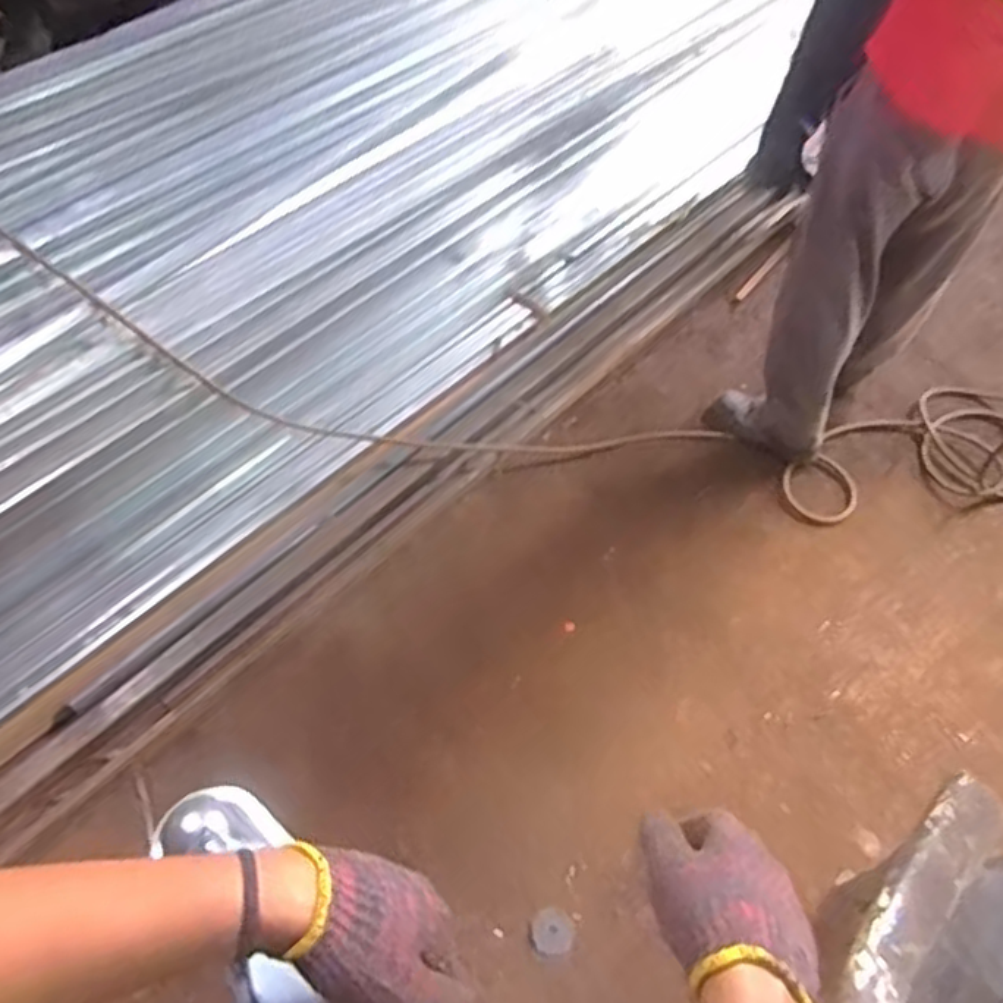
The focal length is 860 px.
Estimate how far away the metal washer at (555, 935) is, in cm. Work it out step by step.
Edges: (551, 906), (551, 957)
Physical span ≈ 8.5 cm
Apparent span = 957 − 906 = 51 px
Distance from the camera = focal length × physical span / apparent span = 860 × 8.5 / 51 = 143.3 cm
